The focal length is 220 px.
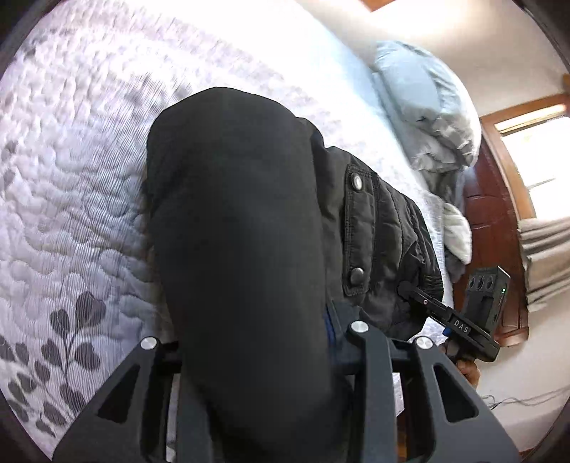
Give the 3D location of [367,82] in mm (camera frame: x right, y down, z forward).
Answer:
(396, -746, 836)

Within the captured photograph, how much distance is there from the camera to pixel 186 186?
3.53 inches

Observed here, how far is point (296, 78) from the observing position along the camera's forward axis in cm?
40.1

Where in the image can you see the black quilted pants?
(249, 232)

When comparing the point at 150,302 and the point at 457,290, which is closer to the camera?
the point at 150,302

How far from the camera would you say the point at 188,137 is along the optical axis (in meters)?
0.095

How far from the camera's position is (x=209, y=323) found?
0.230ft

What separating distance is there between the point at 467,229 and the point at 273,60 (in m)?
1.103

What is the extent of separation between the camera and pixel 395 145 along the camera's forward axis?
0.771 m

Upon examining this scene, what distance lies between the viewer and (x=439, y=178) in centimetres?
95.7

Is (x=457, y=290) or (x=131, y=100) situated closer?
(x=131, y=100)

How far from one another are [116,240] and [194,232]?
96mm

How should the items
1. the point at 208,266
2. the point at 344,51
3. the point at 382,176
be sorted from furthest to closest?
1. the point at 344,51
2. the point at 382,176
3. the point at 208,266

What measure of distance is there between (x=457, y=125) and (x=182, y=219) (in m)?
1.069

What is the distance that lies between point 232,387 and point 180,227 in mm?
67

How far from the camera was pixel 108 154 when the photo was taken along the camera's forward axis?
0.127 metres

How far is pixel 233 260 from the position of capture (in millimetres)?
79

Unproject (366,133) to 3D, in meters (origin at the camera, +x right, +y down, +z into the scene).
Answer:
(0.239, -0.303, 0.575)
